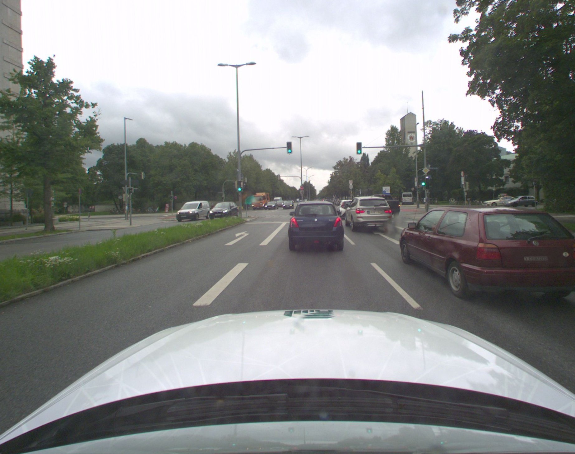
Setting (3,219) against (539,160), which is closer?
(539,160)

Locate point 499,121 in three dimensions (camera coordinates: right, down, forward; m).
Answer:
(10.12, -4.92, 13.38)

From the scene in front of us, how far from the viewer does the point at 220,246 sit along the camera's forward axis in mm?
10530

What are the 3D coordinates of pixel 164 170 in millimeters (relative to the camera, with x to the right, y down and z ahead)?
(-25629, -11967, 64180)

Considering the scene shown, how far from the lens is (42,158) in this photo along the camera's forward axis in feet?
63.2

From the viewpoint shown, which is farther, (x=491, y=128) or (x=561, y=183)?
(x=561, y=183)

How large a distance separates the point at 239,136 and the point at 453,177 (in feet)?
148

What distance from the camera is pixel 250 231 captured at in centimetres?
1550

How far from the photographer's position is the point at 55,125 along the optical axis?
19.9 metres

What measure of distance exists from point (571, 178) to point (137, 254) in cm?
2412

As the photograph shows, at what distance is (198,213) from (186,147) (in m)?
41.6

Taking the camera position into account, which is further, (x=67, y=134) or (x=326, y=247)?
(x=67, y=134)

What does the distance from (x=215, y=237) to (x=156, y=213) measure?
158ft

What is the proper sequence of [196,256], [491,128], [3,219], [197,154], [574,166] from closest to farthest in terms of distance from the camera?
[196,256] → [491,128] → [574,166] → [3,219] → [197,154]

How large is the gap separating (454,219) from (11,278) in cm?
748

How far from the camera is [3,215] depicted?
2768cm

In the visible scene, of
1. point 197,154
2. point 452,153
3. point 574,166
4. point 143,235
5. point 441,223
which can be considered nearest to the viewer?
point 441,223

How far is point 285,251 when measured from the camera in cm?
903

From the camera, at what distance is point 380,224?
13.2m

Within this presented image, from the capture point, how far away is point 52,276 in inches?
227

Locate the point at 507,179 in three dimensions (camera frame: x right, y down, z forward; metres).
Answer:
(43.50, -9.19, 56.28)

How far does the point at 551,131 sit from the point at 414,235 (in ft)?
50.3

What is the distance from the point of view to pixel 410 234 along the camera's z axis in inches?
260
